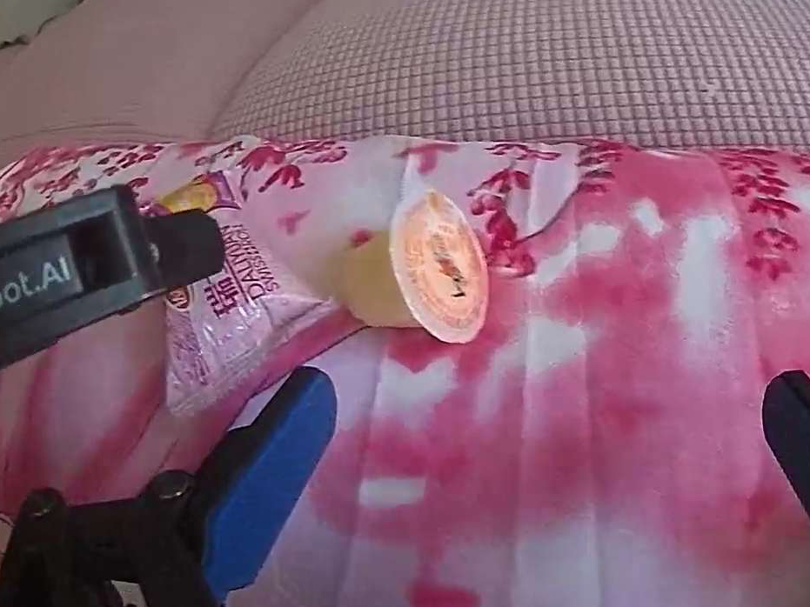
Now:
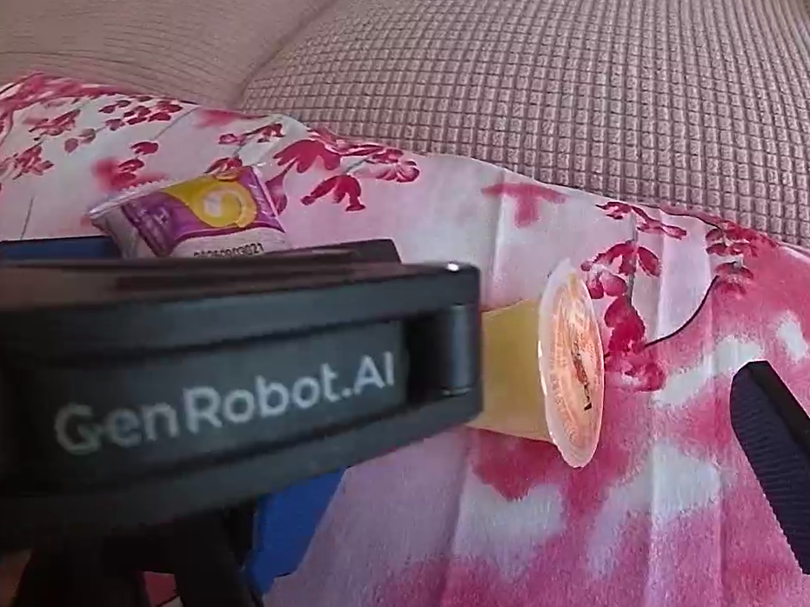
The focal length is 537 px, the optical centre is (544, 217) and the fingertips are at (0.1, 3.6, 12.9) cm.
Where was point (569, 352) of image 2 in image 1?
[430, 253]
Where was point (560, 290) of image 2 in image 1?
[416, 207]
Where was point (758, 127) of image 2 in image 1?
[632, 60]
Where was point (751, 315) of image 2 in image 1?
[610, 206]
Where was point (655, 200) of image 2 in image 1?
[542, 137]
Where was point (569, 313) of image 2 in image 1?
[430, 224]
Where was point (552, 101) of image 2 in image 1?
[456, 76]
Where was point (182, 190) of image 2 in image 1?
[165, 201]
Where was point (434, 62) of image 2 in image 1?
[360, 66]
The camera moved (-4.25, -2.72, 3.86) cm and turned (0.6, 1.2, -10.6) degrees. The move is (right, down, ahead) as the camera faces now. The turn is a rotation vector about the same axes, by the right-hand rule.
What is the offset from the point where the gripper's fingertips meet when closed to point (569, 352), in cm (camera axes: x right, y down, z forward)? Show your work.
Same point in image 1: (430, 253)
Lens distortion: small
Corrected for the turn = (430, 253) rotated by (-0.6, -1.2, 10.6) degrees = (413, 236)
Shift in x = 413 − 569 = -156 px
Pixels from centre = 413 − 544 = -131 px
Depth = (focal length × move right − pixels from centre × move ahead) / shift = (537 × (-4.25) − (-131) × 3.86) / (-156) = (-2282.25 − (-505.66)) / (-156) = -1776.59 / (-156) = 11.4 cm
Right of the camera = (x − centre x) × depth / focal length = (569 − 544) × 11.4 / 537 = 0.5 cm
Down from the camera = (y − centre y) × depth / focal length = (352 − 217) × 11.4 / 537 = 2.9 cm
Offset = (right, down, depth) − fingertips = (0.5, 2.9, 11.4) − (0.1, 3.6, 12.9) = (0.4, -0.7, -1.5) cm
Between the fingers? maybe
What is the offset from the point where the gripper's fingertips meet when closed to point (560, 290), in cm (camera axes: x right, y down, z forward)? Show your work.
Same point in image 1: (416, 207)
Lens distortion: small
Corrected for the turn = (416, 207) rotated by (-0.6, -1.2, 10.6) degrees = (408, 188)
Shift in x = 408 − 560 = -152 px
Pixels from centre = 408 − 544 = -136 px
Depth = (focal length × move right − pixels from centre × move ahead) / shift = (537 × (-4.25) − (-136) × 3.86) / (-152) = (-2282.25 − (-524.96)) / (-152) = -1757.29 / (-152) = 11.6 cm
Right of the camera = (x − centre x) × depth / focal length = (560 − 544) × 11.6 / 537 = 0.3 cm
Down from the camera = (y − centre y) × depth / focal length = (290 − 217) × 11.6 / 537 = 1.6 cm
Offset = (right, down, depth) − fingertips = (0.3, 1.6, 11.6) − (0.1, 3.6, 12.9) = (0.2, -2.0, -1.3) cm
Between the fingers? no
